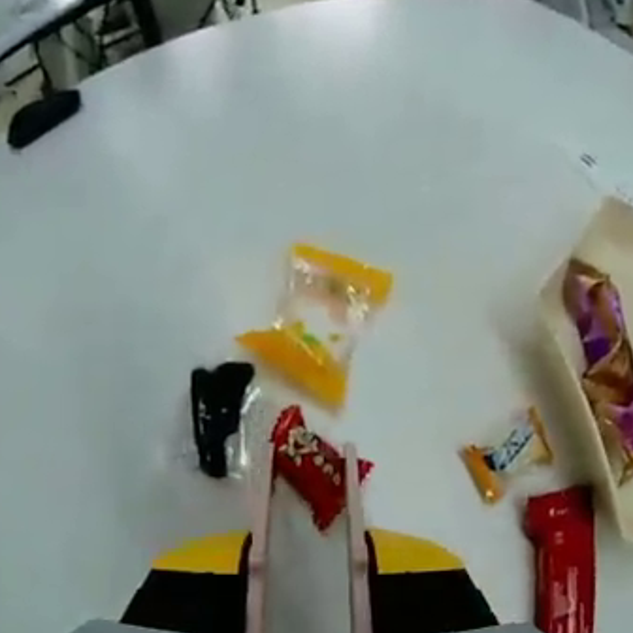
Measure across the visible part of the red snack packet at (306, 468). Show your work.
Actual size ≈ 2.1 cm
Edge pixels: (289, 482), (332, 449)
Size in pixels = √((332 - 289)² + (482 - 449)²) = 54 px
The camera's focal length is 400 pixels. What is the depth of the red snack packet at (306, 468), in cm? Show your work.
Depth = focal length × actual size / size in pixels = 400 × 2.1 / 54 = 15.6 cm
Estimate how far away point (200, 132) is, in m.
0.28
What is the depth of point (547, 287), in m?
0.16
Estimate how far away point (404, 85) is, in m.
0.29
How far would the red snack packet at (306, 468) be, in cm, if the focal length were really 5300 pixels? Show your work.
Depth = focal length × actual size / size in pixels = 5300 × 2.1 / 54 = 206.1 cm
